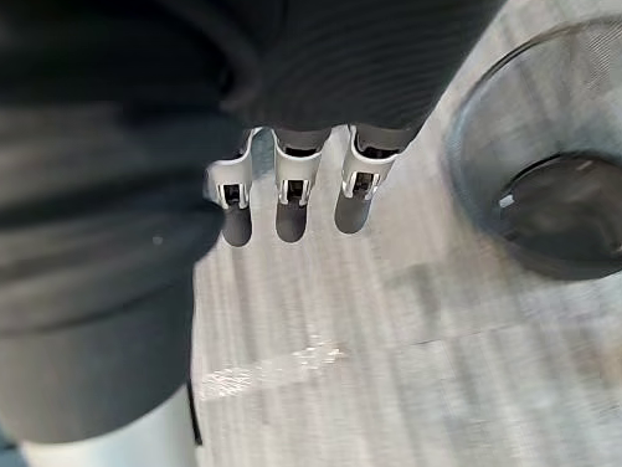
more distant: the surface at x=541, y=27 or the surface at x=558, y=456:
the surface at x=541, y=27
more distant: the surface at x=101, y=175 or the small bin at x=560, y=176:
the small bin at x=560, y=176
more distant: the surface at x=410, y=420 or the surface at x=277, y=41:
the surface at x=410, y=420
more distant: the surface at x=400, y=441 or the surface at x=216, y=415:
the surface at x=216, y=415
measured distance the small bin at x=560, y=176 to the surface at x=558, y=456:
0.367 m
